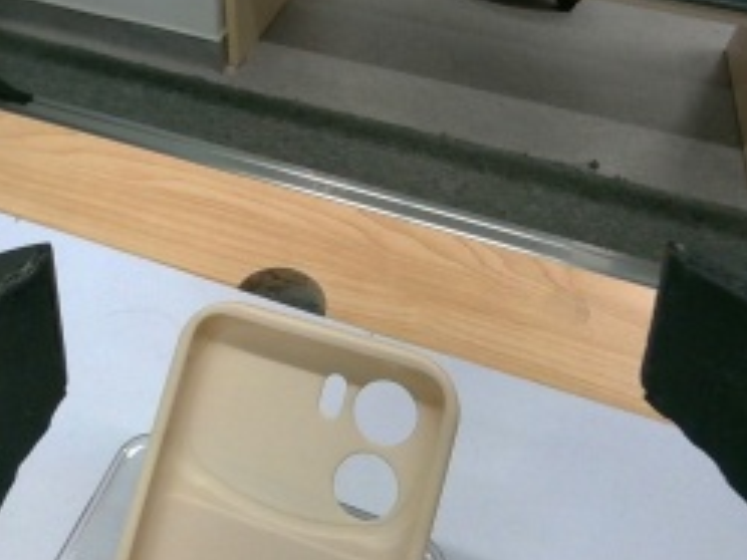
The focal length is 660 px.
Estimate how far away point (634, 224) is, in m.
1.27
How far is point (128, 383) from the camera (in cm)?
29.0
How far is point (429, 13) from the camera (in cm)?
178.7
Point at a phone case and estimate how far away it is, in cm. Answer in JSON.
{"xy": [284, 471], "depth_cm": 18.7}
